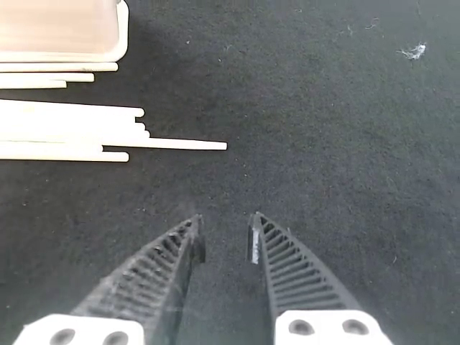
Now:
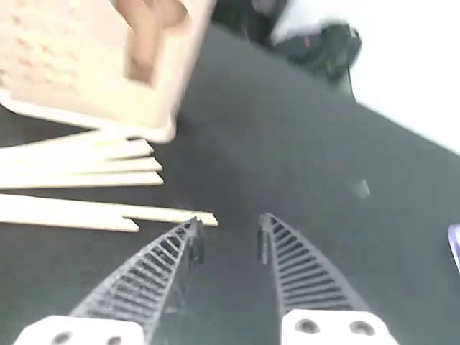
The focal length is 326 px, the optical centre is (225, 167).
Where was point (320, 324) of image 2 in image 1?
on the gripper
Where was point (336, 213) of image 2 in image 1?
[403, 100]
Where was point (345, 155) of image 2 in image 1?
[401, 21]
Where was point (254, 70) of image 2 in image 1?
out of view
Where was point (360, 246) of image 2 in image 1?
[443, 136]
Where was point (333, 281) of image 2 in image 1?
on the gripper
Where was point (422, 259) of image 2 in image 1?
out of view
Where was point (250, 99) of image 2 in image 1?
out of view
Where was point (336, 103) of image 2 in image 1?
out of view
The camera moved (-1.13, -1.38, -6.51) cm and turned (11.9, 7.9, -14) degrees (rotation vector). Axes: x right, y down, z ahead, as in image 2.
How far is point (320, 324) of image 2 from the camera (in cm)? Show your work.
In image 1: it moves with the camera, so can't triangulate
Depth ≈ 7.5 cm
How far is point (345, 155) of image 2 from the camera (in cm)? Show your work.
In image 1: (401, 21)
Lens distortion: small
With the camera's turn undone = (401, 21) rotated by (-11.9, -7.9, 14) degrees = (358, 138)
Parallax in y = 138 − 155 = -17 px
Pixels from centre = 138 − 167 = -29 px
Depth = (focal length × move down − pixels from centre × move ahead) ÷ parallax = (326 × (-1.38) − (-29) × (-6.51)) ÷ (-17) = (-449.88 − 188.79) ÷ (-17) = -638.67 ÷ (-17) = 37.6 cm
